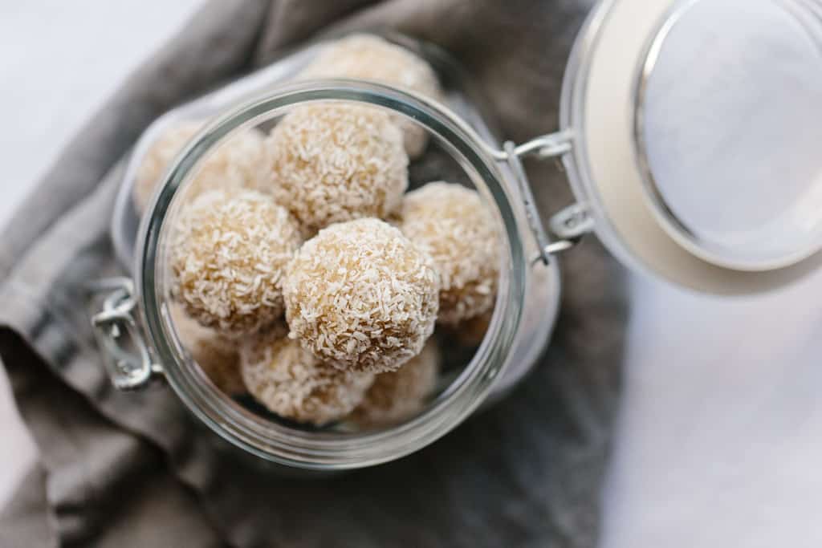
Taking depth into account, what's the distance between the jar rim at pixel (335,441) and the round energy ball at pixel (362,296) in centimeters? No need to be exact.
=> 6 cm
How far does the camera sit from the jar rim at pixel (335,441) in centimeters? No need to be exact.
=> 31 cm
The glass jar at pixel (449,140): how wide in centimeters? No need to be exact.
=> 11 cm
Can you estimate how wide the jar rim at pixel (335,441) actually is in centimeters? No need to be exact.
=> 10 cm
